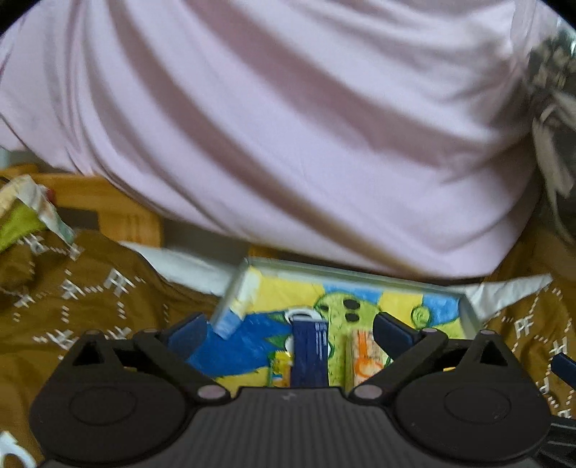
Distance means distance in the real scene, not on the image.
The straight-line distance between the spot at (343, 445) and the spot at (387, 184) is 37.7 cm.
From the lens, the spot at (224, 40) is about 27.9 cm away.
The distance from the camera to the spot at (145, 99) comes out to 27.9 cm.
The depth of the spot at (271, 241) is 36.1 cm.
The z-distance from the camera to the spot at (343, 445) is 4.1 cm.
The estimated depth of the spot at (510, 215) from the camera is 38.4 cm.
